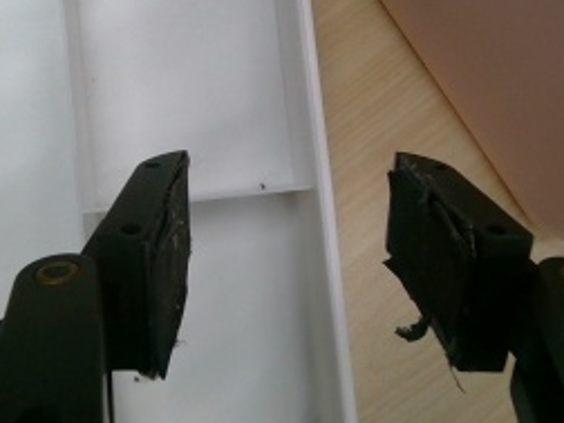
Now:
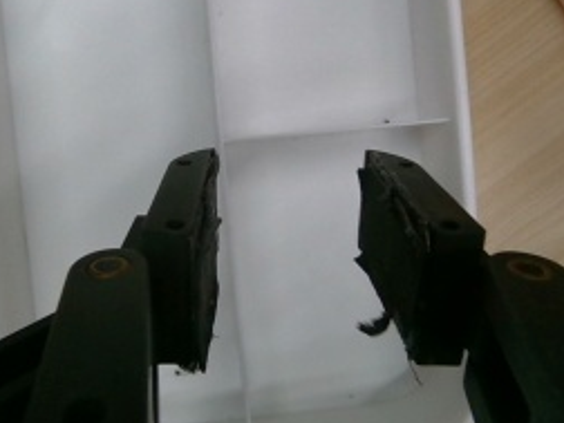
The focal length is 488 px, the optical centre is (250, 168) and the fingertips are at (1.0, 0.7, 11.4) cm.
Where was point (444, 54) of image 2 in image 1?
[307, 124]
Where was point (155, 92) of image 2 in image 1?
[25, 162]
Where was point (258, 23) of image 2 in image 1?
[132, 91]
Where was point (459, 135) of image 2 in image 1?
[321, 204]
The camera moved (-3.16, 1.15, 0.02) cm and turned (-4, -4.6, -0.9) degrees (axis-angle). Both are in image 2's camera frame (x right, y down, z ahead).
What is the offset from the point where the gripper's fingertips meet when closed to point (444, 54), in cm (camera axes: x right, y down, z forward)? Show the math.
Same point in image 1: (307, 124)
Lens distortion: small
Corrected for the turn = (307, 124) rotated by (4, 4.6, 0.9) degrees = (349, 90)
Disparity in x = 349 - 444 = -95 px
Pixels from centre = 349 - 250 = 99 px
Depth = (focal length * move right - pixels from centre * move ahead) / disparity = (488 * (-3.16) - 99 * 0.02) / (-95) = (-1542.08 - 1.98) / (-95) = -1544.06 / (-95) = 16.3 cm
Right of the camera = (x - centre x) * depth / focal length = (444 - 250) * 16.3 / 488 = 6.5 cm
Down from the camera = (y - centre y) * depth / focal length = (54 - 168) * 16.3 / 488 = -3.8 cm
Offset = (right, down, depth) - fingertips = (6.5, -3.8, 16.3) - (1.0, 0.7, 11.4) = (5.5, -4.5, 4.9) cm
Between the fingers? no
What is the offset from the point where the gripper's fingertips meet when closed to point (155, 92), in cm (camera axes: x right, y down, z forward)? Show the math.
Same point in image 1: (25, 162)
Lens distortion: small
Corrected for the turn = (25, 162) rotated by (4, 4.6, 0.9) degrees = (71, 125)
Disparity in x = 71 - 155 = -84 px
Pixels from centre = 71 - 250 = -179 px
Depth = (focal length * move right - pixels from centre * move ahead) / disparity = (488 * (-3.16) - (-179) * 0.02) / (-84) = (-1542.08 - (-3.58)) / (-84) = -1538.5 / (-84) = 18.3 cm
Right of the camera = (x - centre x) * depth / focal length = (155 - 250) * 18.3 / 488 = -3.6 cm
Down from the camera = (y - centre y) * depth / focal length = (92 - 168) * 18.3 / 488 = -2.9 cm
Offset = (right, down, depth) - fingertips = (-3.6, -2.9, 18.3) - (1.0, 0.7, 11.4) = (-4.6, -3.6, 6.9) cm
Between the fingers? no
